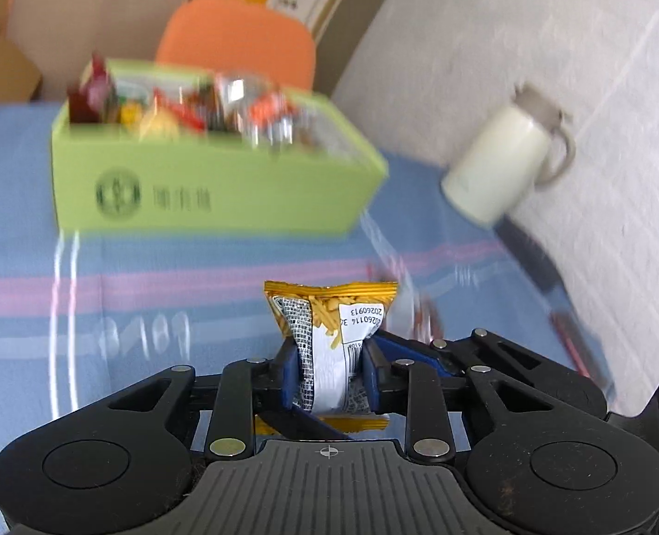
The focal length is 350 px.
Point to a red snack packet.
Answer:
[423,309]

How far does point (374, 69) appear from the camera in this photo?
929 millimetres

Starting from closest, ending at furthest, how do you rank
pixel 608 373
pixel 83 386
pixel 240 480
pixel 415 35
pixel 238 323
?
pixel 240 480 → pixel 83 386 → pixel 238 323 → pixel 608 373 → pixel 415 35

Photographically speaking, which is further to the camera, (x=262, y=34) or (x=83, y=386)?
(x=262, y=34)

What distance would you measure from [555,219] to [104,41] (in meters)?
0.98

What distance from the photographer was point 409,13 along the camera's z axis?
2.590 ft

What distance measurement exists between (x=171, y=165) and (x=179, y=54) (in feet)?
1.62

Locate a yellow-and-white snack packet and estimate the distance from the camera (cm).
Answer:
(326, 327), 14.1 cm

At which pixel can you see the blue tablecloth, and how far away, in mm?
(163, 299), 221 mm

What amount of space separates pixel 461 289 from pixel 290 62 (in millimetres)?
595

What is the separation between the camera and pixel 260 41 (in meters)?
0.60

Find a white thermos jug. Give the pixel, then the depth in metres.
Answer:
(498, 160), 0.506 metres

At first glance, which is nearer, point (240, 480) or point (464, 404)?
point (240, 480)

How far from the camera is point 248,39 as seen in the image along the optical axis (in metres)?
0.58

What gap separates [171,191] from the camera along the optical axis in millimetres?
230

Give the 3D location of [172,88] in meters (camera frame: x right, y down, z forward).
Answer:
(-0.163, -0.186, 0.298)

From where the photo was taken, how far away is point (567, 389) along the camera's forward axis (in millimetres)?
126

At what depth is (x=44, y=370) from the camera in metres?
0.15

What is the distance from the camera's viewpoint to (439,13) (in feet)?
2.31

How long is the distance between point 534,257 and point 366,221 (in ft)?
1.14

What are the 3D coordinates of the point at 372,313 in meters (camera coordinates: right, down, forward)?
(0.019, 0.020, 0.152)

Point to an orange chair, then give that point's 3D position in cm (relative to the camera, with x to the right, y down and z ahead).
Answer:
(237, 40), at (-18.7, -46.0, 57.3)
